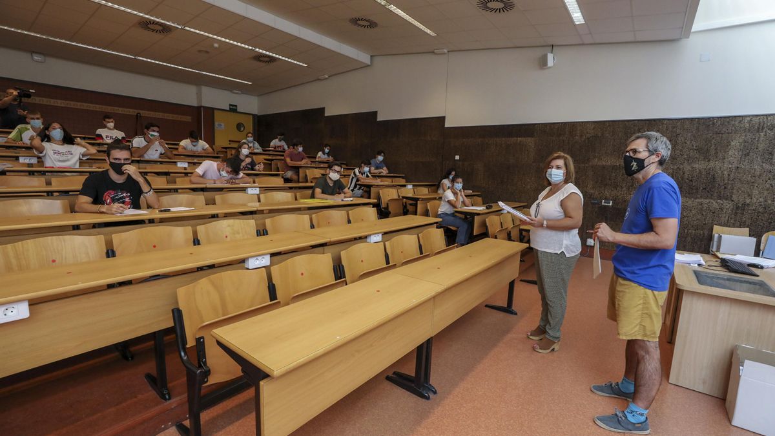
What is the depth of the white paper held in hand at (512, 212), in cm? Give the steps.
Opposite edges: (497, 203), (530, 221)
Physical size ~ 28.0 cm
Size in pixels = sqrt((530 - 497)**2 + (221 - 203)**2) = 38 px
Focal length ~ 360 px
Depth = focal length * physical size / size in pixels = 360 * 28.0 / 38 = 265.3 cm
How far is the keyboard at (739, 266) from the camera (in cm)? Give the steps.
Opposite edges: (719, 262), (758, 274)
Physical size ~ 30.5 cm
Size in pixels = sqrt((758 - 719)**2 + (274 - 262)**2) = 41 px
Depth = focal length * physical size / size in pixels = 360 * 30.5 / 41 = 267.8 cm
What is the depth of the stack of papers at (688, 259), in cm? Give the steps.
Opposite edges: (675, 259), (704, 261)
Physical size ~ 24.6 cm
Size in pixels = sqrt((704 - 675)**2 + (261 - 259)**2) = 29 px
Depth = focal length * physical size / size in pixels = 360 * 24.6 / 29 = 305.4 cm
